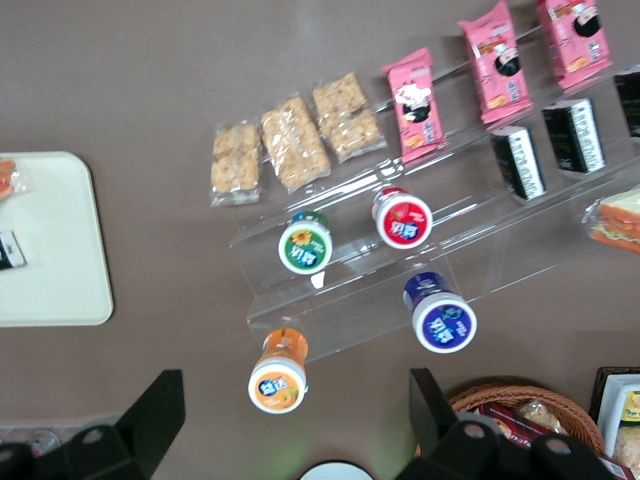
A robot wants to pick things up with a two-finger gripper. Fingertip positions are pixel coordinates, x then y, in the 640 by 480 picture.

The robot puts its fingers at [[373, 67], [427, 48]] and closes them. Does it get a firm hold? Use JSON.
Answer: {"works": false, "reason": "off_balance"}

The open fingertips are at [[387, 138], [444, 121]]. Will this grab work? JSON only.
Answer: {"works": true}

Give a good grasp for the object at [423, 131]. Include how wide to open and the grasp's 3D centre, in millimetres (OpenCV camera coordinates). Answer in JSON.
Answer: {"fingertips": [[385, 119], [438, 105]], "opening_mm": 69, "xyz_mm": [111, -163, 488]}

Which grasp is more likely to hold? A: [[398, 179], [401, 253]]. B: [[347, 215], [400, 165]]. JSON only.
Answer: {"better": "A", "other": "slips"}

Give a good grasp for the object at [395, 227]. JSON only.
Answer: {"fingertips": [[373, 240], [427, 194]]}

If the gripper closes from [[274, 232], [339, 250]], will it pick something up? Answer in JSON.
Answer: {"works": true}

